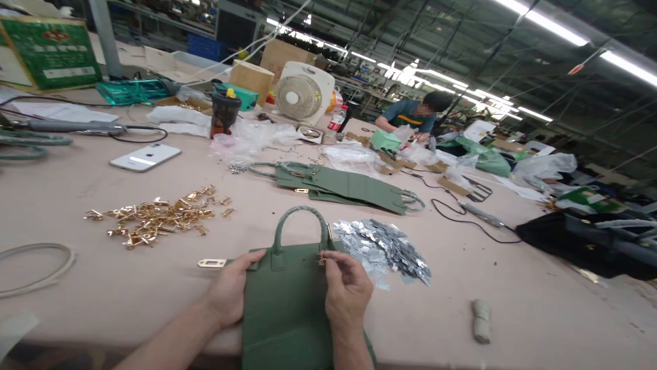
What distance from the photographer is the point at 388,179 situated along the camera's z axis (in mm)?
933

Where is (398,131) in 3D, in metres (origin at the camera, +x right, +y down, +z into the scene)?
(0.400, -0.405, 1.188)

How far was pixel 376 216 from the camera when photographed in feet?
2.212

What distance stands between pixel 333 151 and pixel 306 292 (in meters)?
0.686

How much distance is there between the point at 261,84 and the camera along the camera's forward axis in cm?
106.3

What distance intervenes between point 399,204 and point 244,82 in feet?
3.500

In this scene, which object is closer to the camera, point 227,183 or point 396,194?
point 227,183

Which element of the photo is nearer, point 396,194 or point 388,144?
point 396,194

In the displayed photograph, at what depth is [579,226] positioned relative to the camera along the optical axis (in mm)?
821

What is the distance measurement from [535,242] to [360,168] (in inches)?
31.55

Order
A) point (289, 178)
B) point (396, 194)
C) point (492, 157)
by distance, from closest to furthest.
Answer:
point (289, 178)
point (396, 194)
point (492, 157)

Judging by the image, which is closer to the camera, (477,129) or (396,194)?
(396,194)

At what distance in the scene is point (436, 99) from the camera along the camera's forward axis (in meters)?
1.566

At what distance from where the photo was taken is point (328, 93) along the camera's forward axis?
3.284 feet

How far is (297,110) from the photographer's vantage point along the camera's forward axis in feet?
3.595

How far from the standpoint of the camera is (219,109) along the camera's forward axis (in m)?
0.641

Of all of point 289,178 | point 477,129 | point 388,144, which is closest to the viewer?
point 289,178

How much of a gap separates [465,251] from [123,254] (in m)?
0.849

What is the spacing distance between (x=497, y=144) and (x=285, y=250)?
285.9 centimetres

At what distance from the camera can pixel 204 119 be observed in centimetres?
69.8

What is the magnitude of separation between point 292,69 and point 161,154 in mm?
814

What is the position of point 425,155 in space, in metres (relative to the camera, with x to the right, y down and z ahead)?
(0.580, -0.237, 1.260)

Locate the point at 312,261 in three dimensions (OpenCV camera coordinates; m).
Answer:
(-0.028, 0.177, 0.388)
